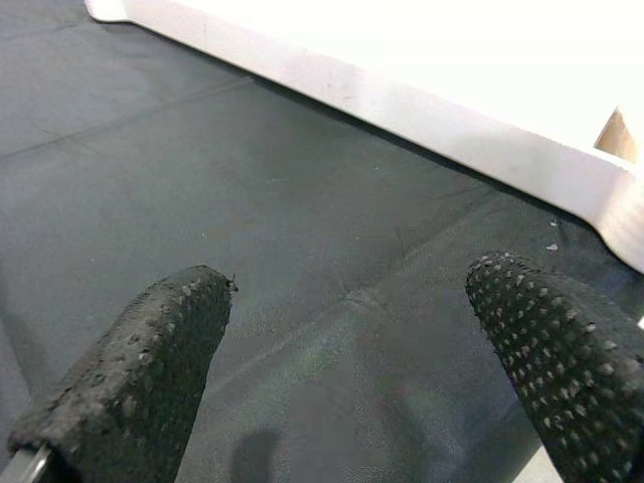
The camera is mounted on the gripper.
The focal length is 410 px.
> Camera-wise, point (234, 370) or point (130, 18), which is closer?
It looks like point (234, 370) is nearer.
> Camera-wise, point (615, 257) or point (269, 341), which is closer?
It looks like point (269, 341) is nearer.
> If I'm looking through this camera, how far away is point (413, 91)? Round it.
I'd say 9 inches.
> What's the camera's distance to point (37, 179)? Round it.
I'd say 9 inches.
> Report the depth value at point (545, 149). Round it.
It's about 8 inches away.
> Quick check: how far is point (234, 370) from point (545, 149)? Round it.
My estimate is 7 inches.
